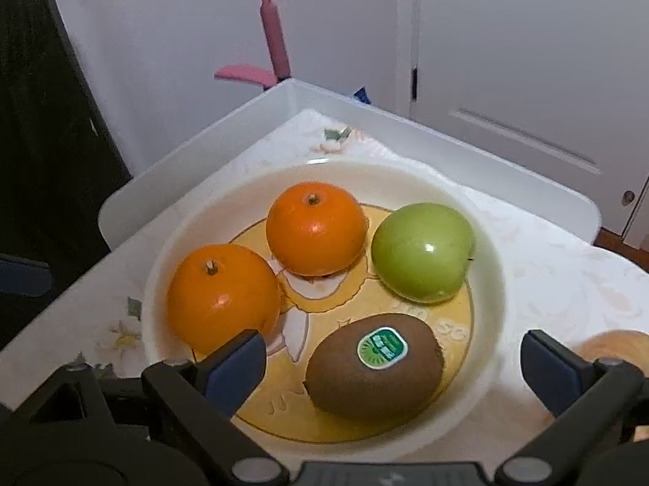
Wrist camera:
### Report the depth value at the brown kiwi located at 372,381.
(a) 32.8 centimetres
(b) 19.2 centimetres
(b) 19.2 centimetres

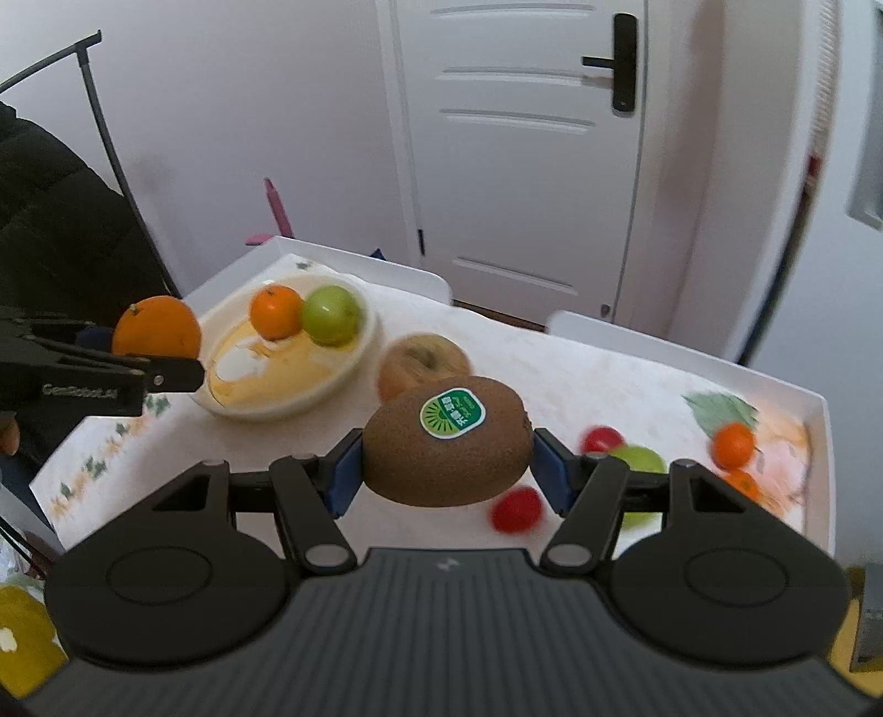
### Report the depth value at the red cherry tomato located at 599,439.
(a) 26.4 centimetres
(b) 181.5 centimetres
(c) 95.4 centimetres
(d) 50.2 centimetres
(a) 26.4 centimetres

